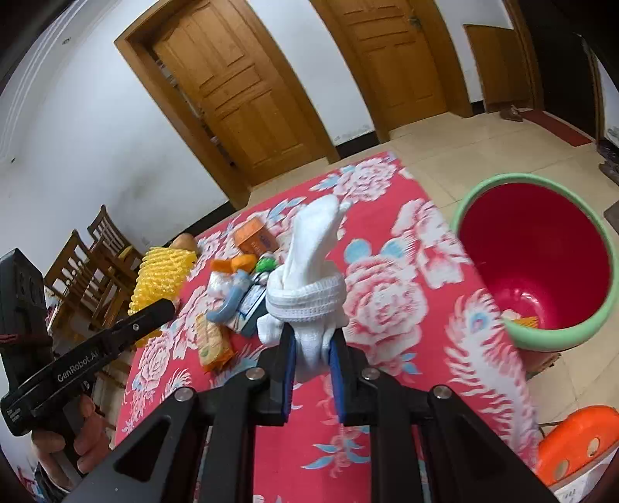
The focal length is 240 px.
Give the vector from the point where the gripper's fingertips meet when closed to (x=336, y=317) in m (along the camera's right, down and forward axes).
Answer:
(0.011, -0.015, -0.022)

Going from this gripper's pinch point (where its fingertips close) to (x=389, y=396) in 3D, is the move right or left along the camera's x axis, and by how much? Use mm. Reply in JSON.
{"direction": "right", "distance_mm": 25}

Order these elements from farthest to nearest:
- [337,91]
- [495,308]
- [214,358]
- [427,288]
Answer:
[337,91], [214,358], [427,288], [495,308]

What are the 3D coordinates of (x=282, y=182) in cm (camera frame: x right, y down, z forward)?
(-23.7, -73.9, 192.6)

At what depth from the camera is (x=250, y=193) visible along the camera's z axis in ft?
6.945

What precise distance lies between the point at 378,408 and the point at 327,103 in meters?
1.828

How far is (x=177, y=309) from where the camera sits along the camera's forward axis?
0.374 m

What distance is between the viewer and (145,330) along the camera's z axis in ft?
0.451

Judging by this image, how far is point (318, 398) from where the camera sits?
0.179 m

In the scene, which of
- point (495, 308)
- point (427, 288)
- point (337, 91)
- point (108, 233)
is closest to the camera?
point (495, 308)

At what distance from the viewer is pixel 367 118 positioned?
1.503 meters

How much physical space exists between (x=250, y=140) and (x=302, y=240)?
2124 millimetres

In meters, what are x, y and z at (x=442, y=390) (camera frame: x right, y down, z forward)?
(0.046, 0.042, 0.065)

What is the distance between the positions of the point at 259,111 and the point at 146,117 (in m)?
0.948

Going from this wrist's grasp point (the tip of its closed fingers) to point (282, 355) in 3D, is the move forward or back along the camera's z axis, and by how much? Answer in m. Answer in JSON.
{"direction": "back", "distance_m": 0.040}

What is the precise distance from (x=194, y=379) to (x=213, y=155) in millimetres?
1906

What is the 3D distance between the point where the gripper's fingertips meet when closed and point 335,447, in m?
0.103

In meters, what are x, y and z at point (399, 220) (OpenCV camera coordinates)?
(0.107, -0.059, 0.267)

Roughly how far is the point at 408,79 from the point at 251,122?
1.417 m

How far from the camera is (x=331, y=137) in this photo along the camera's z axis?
1.610 meters

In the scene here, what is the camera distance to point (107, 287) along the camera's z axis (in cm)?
116.0

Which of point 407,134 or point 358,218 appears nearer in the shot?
point 358,218

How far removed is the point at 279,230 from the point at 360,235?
14.2 centimetres

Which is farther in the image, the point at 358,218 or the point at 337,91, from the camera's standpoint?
the point at 337,91

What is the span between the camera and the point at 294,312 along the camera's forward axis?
3.92 inches

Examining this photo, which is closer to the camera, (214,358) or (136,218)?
(214,358)

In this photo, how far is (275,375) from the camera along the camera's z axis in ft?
0.259
